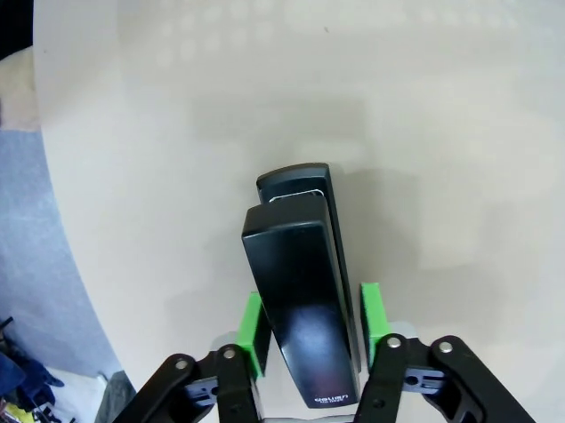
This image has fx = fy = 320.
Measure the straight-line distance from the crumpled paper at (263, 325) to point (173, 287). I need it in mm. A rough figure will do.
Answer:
I can't see the crumpled paper here.
At which pixel can you see the black stapler, and how far away, in mm?
Answer:
(296, 256), 99 mm
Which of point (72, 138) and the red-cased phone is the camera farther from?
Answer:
There isn't a red-cased phone in this view.
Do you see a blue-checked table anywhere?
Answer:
no
